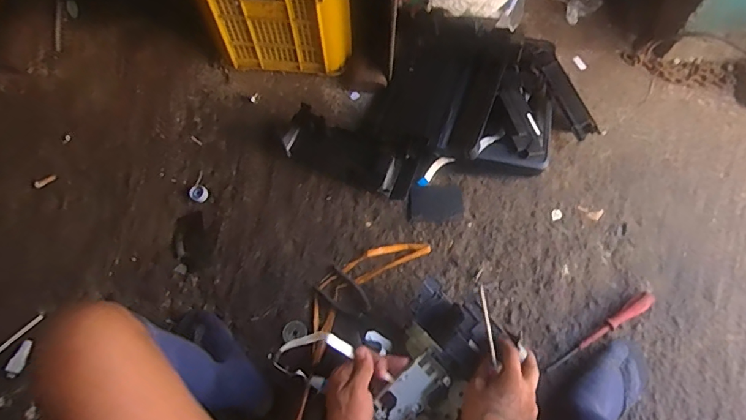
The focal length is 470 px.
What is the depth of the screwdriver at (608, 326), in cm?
96.0
